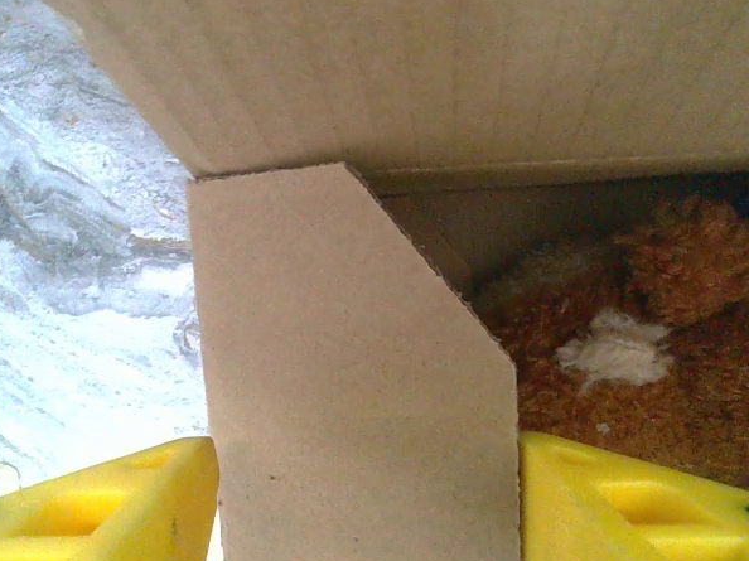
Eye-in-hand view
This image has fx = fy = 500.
distance, fingertips to the orange-brown plush toy (centimetres): 11.5
